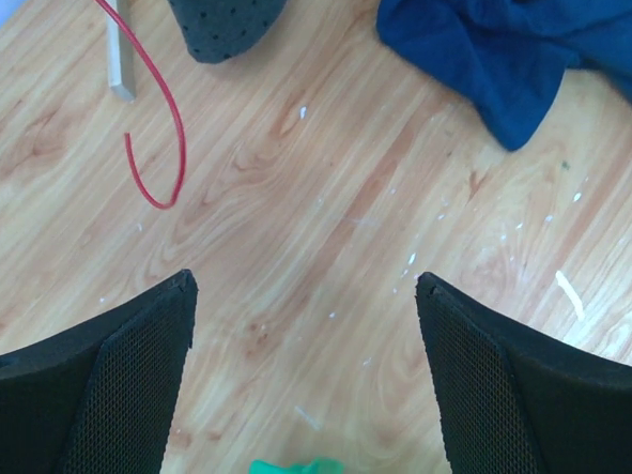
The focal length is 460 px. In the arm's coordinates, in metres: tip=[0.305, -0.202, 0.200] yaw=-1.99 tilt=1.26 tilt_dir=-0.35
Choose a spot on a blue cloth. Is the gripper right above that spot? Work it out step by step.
Blue cloth: at (497, 24)
Going straight down, the gripper lands at: (361, 348)
Offset right in the picture ≈ 0.115 m
Offset up in the picture ≈ 0.238 m
Picture right, in the arm's axes = (cos(yaw), sin(yaw)) = (cos(-1.99), sin(-1.99)) = (-0.407, -0.913)
Picture up, in the arm's axes = (-sin(yaw), cos(yaw)) = (0.913, -0.407)
Move = offset right × picture right + offset up × picture up = 0.115 × (-0.407, -0.913) + 0.238 × (0.913, -0.407) = (0.170, -0.202) m
New position = tip + move = (0.305, -0.202) + (0.170, -0.202) = (0.475, -0.404) m
Length of the move = √(0.170² + (-0.202)²) = 0.264 m
Lined up (within 0.02 m)? 0.264 ≥ 0.02, so no
